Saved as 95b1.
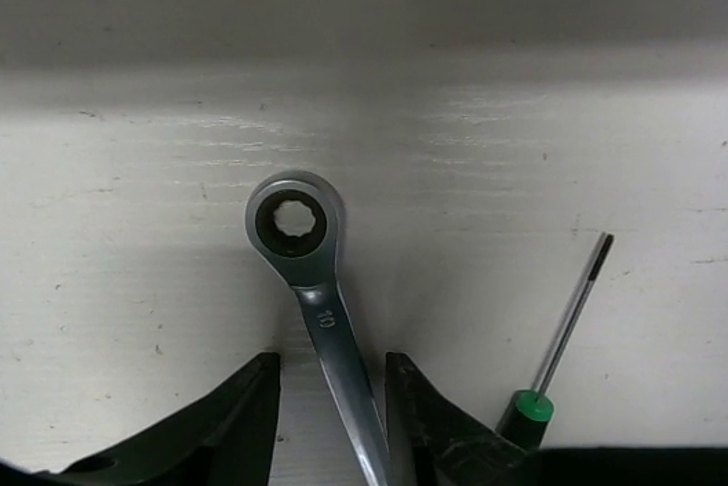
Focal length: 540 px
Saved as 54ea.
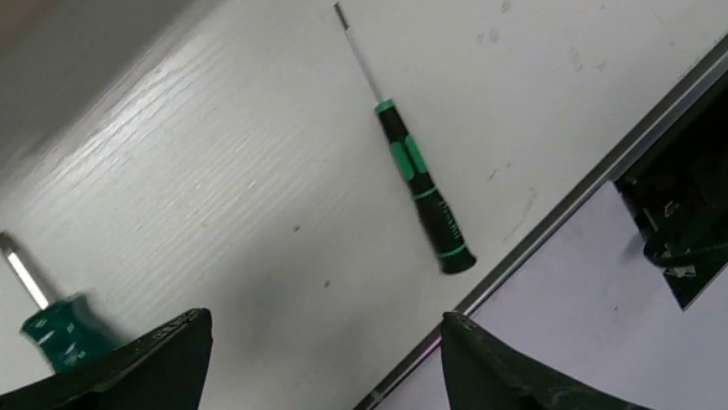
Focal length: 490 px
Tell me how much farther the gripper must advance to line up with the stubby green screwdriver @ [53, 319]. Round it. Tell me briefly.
I'd say 3 cm.
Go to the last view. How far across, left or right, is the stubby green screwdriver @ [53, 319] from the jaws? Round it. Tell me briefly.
12 cm to the left, roughly.
